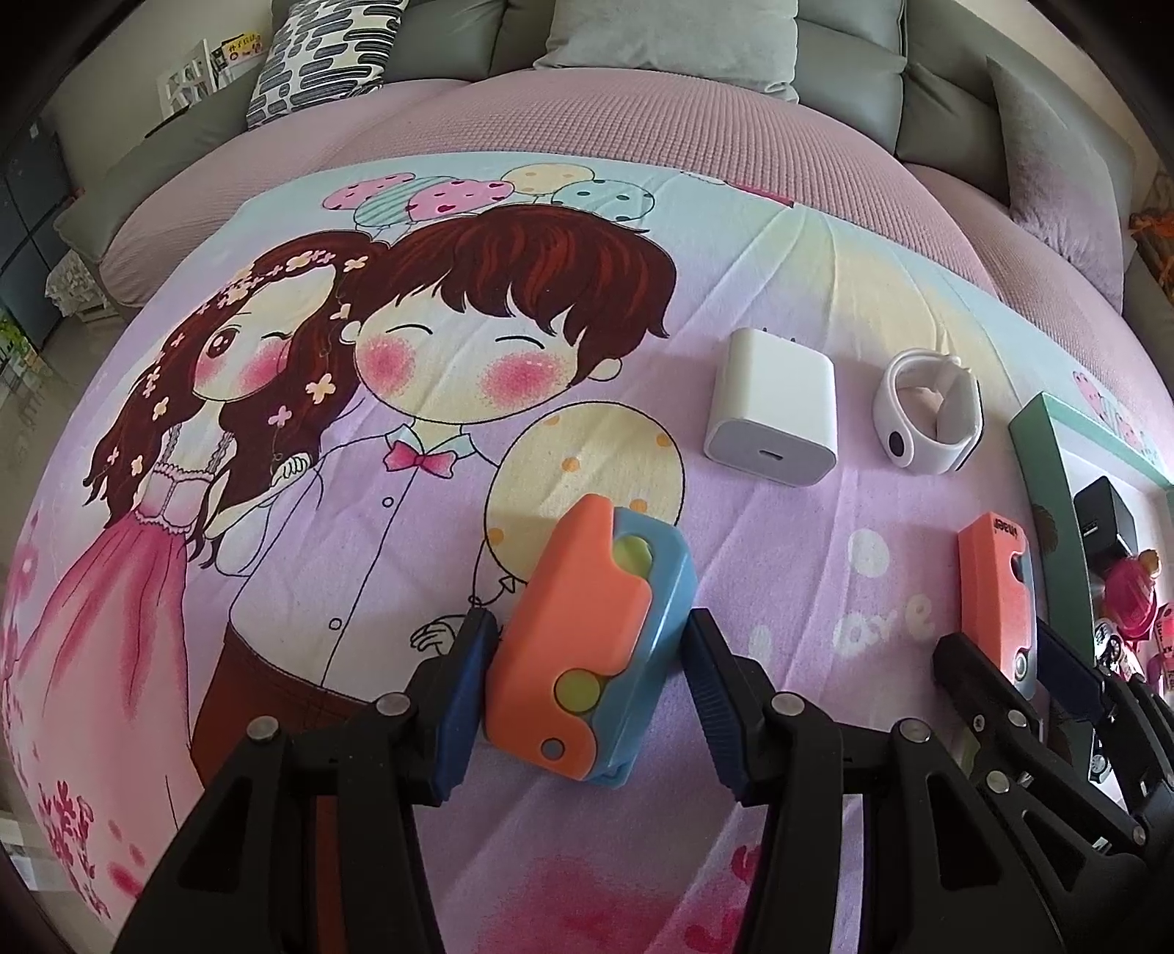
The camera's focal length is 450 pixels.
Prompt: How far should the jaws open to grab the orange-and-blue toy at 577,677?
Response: That'd be about 4.1 centimetres.

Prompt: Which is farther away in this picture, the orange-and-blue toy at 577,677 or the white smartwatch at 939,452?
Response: I think the white smartwatch.

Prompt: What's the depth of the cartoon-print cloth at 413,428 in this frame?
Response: About 15.0 centimetres.

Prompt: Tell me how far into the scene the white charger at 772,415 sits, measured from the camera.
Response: 12.6 centimetres or so.

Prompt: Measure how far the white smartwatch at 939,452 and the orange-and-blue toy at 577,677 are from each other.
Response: Best guess: 14.9 centimetres.

